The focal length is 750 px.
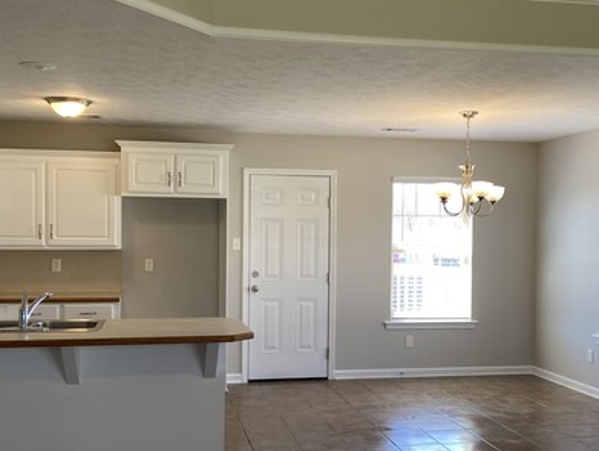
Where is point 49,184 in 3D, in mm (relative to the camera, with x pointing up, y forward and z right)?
(326, 6159, -2026)

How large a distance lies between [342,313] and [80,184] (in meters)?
2.60

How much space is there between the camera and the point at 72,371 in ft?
12.7

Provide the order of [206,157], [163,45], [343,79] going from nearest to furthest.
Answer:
[163,45] < [343,79] < [206,157]

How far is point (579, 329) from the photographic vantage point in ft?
21.5

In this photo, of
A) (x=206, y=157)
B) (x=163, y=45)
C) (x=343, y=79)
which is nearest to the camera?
(x=163, y=45)

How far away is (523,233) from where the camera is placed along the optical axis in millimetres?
7326

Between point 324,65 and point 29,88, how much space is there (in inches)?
79.8

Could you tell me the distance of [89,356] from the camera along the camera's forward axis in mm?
3933

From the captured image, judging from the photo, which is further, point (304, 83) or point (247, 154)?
point (247, 154)

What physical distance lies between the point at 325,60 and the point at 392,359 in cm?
384

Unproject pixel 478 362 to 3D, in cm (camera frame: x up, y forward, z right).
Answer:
(-133, 722, 174)

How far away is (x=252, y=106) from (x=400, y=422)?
2.51 metres

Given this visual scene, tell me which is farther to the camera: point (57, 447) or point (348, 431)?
point (348, 431)

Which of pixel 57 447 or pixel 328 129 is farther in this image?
pixel 328 129

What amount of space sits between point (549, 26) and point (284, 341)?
3964 mm

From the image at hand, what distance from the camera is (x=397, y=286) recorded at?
23.5 ft

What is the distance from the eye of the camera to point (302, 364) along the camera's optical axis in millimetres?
6891

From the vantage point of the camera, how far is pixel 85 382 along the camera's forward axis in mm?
3935

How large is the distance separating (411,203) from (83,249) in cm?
303

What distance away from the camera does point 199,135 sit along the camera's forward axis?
6686 millimetres

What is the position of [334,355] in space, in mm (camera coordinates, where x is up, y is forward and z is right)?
(-1209, 6955, 329)

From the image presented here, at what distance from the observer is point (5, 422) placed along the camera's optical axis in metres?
3.86
